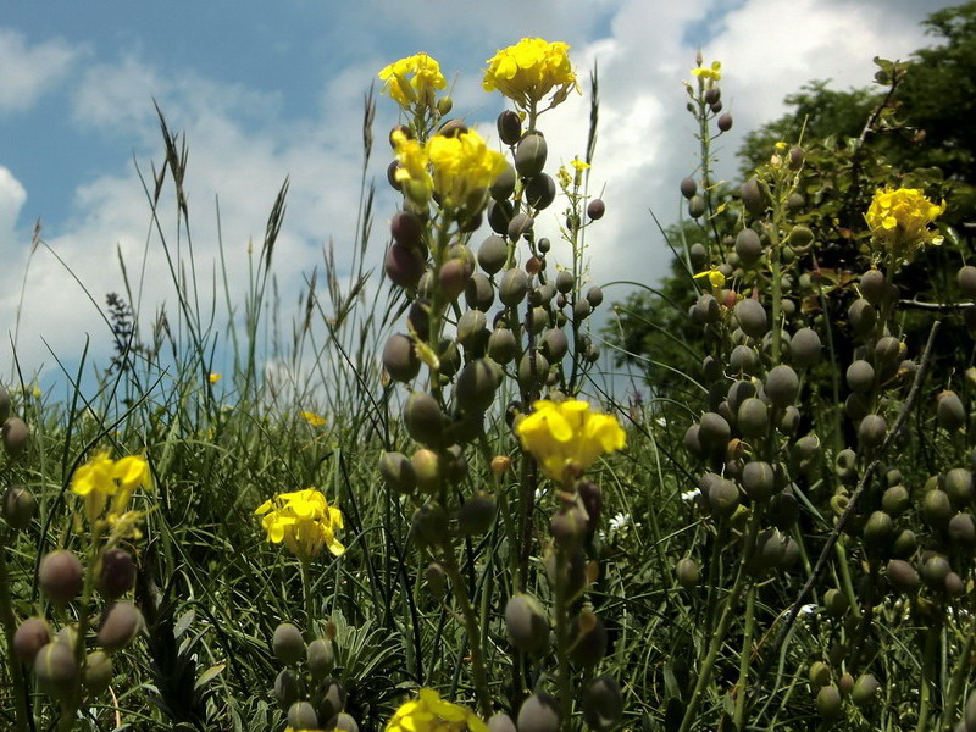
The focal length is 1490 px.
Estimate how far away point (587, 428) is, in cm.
30.5
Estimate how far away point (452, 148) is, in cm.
32.4
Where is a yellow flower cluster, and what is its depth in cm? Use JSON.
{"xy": [569, 437], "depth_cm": 29.9}
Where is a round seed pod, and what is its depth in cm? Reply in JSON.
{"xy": [527, 624], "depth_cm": 31.0}
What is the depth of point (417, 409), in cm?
31.8
